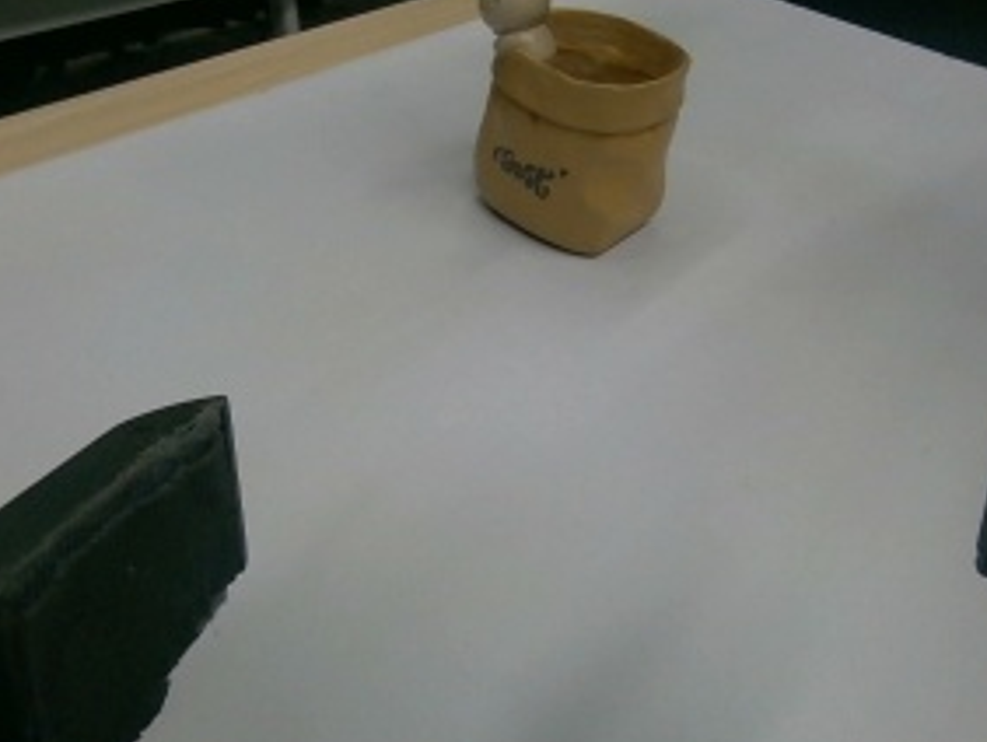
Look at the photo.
object width the small tan pot at column 586, row 103:
3 inches.
the small tan pot at column 586, row 103 distance from lens:
11 inches.
